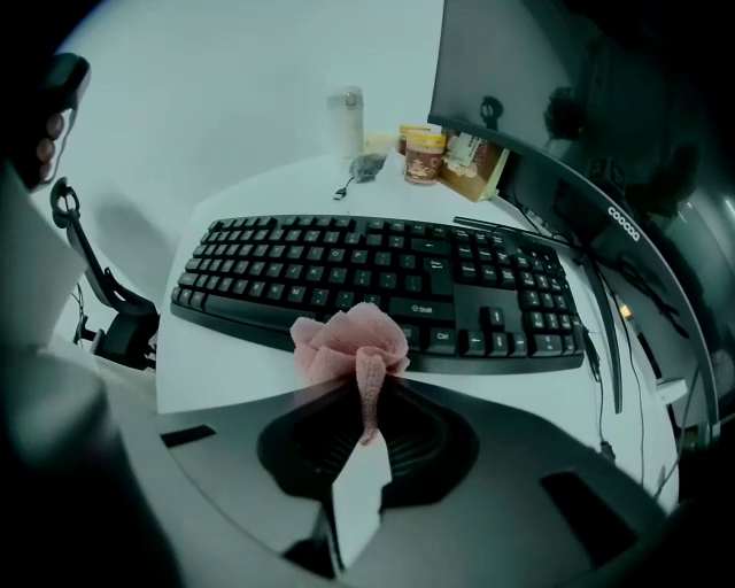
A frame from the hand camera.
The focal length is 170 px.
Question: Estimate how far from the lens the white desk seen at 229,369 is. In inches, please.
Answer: 4.4in.

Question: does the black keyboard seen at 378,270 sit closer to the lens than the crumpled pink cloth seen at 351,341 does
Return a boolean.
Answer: False

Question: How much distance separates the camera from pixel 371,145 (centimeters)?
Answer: 34.0cm.

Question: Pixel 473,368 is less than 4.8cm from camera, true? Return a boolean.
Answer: False

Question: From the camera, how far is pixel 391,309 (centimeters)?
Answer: 11.7cm.

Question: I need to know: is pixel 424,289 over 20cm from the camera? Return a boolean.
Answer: False

